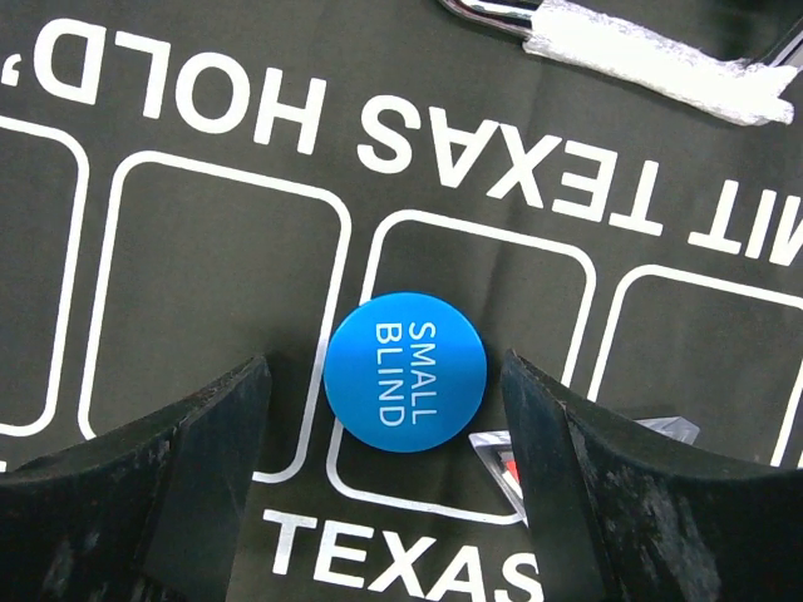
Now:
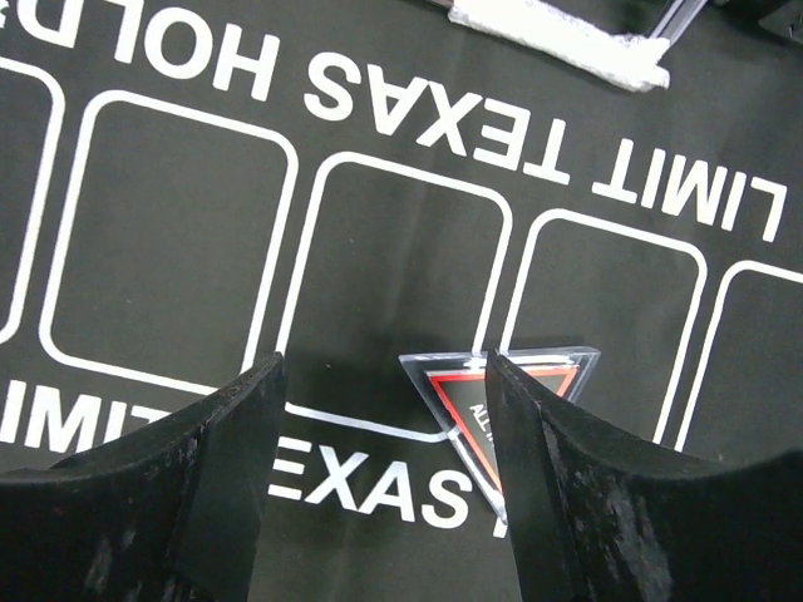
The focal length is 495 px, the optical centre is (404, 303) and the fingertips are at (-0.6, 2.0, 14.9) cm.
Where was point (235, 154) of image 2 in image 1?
[281, 217]
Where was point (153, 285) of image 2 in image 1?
[197, 365]
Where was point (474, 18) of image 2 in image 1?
[555, 48]
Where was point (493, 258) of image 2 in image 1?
[574, 323]
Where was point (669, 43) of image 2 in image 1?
[796, 70]
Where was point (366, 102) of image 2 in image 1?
[428, 150]
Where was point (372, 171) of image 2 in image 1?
[435, 230]
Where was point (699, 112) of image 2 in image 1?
out of view
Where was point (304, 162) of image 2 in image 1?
[358, 223]
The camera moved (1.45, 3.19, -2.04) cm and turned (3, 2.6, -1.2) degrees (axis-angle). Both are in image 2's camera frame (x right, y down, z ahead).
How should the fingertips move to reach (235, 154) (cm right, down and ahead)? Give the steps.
In image 1: (281, 217)
Lens distortion: small
Without the rotation = (281, 217) rotated by (-3, -2.6, 1.2) degrees = (260, 240)
Disparity in y = 240 - 154 = 86 px
Pixels from centre = 240 - 303 = -63 px
Depth = (focal length · move down - pixels from centre · move ahead) / disparity = (495 · 3.19 - (-63) · (-2.04)) / 86 = (1579.05 - 128.52) / 86 = 1450.53 / 86 = 16.9 cm
Right of the camera = (x - centre x) · depth / focal length = (235 - 404) · 16.9 / 495 = -5.8 cm
Down from the camera = (y - centre y) · depth / focal length = (154 - 303) · 16.9 / 495 = -5.1 cm
From the fingertips = (right, down, depth) - fingertips = (-5.8, -5.1, 16.9) - (-0.6, 2.0, 14.9) = (-5.2, -7.1, 2.0) cm
Between the fingers? no
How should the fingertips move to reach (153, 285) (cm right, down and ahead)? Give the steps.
In image 1: (197, 365)
Lens distortion: small
Without the rotation = (197, 365) rotated by (-3, -2.6, 1.2) degrees = (167, 388)
Disparity in y = 388 - 285 = 103 px
Pixels from centre = 388 - 303 = 85 px
Depth = (focal length · move down - pixels from centre · move ahead) / disparity = (495 · 3.19 - 85 · (-2.04)) / 103 = (1579.05 - (-173.4)) / 103 = 1752.45 / 103 = 17.0 cm
Right of the camera = (x - centre x) · depth / focal length = (153 - 404) · 17.0 / 495 = -8.6 cm
Down from the camera = (y - centre y) · depth / focal length = (285 - 303) · 17.0 / 495 = -0.6 cm
From the fingertips = (right, down, depth) - fingertips = (-8.6, -0.6, 17.0) - (-0.6, 2.0, 14.9) = (-8.0, -2.6, 2.1) cm
Between the fingers? no
